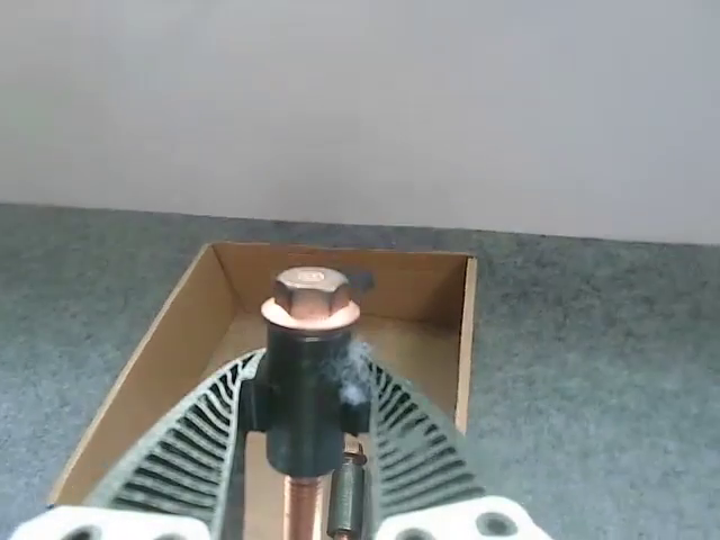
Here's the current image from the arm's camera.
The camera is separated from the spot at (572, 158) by 36.3 cm.
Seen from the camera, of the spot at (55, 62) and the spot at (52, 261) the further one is the spot at (52, 261).
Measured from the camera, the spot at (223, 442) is 9.3 cm away.
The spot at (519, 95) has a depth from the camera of 34.4 cm.
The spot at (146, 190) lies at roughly 52.1 cm from the camera.
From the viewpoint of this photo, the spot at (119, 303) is 44.8 cm away.
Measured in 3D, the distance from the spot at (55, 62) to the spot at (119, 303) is 21.4 cm.
